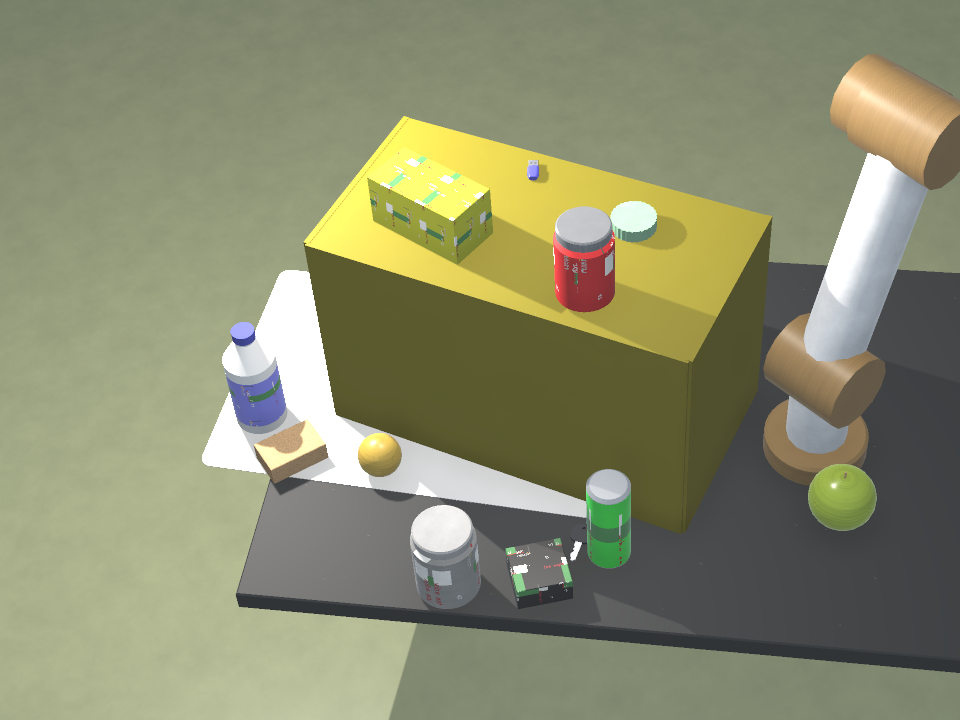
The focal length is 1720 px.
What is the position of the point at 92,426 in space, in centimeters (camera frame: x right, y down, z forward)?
(-72.6, 12.5, 322.1)

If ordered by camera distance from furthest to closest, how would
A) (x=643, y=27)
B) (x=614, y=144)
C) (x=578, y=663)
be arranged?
(x=643, y=27), (x=614, y=144), (x=578, y=663)

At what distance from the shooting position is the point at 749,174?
3.591 metres

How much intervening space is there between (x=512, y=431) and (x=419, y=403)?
5.18 inches

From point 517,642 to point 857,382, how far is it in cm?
98.6

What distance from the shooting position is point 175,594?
294.6cm

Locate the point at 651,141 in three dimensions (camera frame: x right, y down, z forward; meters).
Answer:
(0.368, -0.468, 3.683)

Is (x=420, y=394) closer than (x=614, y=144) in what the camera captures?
Yes

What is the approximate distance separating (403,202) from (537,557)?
1.490ft

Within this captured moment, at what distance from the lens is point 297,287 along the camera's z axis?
96.89 inches

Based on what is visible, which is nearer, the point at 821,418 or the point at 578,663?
the point at 821,418

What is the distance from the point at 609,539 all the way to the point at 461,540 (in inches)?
7.20

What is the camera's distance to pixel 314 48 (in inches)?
156.77

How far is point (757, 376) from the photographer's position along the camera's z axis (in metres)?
2.245

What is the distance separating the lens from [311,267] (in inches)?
82.19

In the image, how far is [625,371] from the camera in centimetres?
195.3

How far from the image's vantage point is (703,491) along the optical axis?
2148mm

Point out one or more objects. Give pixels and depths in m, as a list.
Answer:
- jar (445,557): 1.990 m
- can (608,518): 2.016 m
